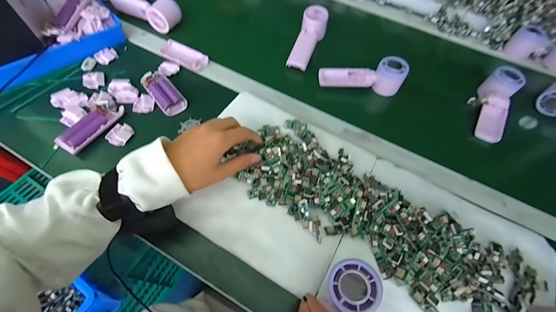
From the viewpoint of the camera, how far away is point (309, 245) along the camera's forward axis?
34.2cm

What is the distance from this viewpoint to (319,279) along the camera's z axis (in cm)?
32.7

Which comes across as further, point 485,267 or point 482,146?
point 482,146

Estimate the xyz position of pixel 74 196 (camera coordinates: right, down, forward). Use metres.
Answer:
(-0.215, 0.043, 0.270)

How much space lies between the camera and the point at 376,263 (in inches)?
13.12

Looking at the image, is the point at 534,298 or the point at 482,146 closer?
the point at 534,298

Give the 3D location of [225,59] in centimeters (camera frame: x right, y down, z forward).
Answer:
(-29.8, -54.8, 145.0)

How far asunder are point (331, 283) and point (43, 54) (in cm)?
60.2

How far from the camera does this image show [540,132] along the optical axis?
527 mm

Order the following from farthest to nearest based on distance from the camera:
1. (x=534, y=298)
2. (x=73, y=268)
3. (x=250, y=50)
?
(x=250, y=50), (x=534, y=298), (x=73, y=268)

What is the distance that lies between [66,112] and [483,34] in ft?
2.95

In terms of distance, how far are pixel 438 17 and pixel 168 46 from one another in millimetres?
653

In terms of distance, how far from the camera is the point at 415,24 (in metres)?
0.66

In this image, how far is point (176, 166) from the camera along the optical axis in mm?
295

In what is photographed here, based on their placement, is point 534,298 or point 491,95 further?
point 491,95

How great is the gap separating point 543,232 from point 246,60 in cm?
137.2

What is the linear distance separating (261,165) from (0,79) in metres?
0.47

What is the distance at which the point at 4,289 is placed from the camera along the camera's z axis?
22.6 cm

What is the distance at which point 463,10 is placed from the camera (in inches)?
24.68

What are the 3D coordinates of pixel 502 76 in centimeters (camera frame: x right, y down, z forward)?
(42.9, -15.3, 48.8)

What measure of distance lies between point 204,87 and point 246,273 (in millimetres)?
339

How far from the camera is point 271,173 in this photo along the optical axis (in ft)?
1.24

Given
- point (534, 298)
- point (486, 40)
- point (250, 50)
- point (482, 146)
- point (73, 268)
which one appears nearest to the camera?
point (73, 268)
